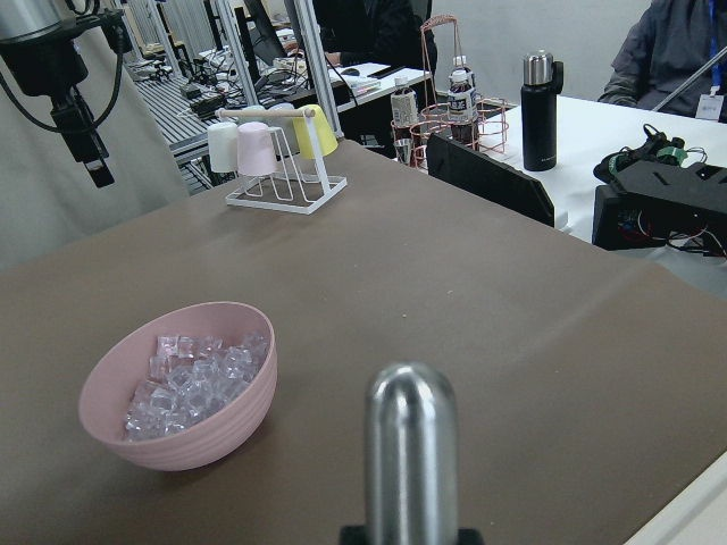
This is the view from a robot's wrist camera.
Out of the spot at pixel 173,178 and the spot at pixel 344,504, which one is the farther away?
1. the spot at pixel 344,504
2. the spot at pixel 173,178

2. the spot at pixel 173,178

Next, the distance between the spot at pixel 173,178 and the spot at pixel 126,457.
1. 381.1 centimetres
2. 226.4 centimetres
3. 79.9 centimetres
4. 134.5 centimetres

4. 134.5 centimetres

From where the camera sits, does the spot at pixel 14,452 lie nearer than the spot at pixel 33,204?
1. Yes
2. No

1. Yes

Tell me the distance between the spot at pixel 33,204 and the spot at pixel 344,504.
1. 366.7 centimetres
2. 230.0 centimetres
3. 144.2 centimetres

3. 144.2 centimetres

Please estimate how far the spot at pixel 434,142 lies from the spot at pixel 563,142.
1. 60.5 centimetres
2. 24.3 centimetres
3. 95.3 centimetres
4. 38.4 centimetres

4. 38.4 centimetres

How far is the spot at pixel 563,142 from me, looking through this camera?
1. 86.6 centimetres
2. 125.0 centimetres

2. 125.0 centimetres

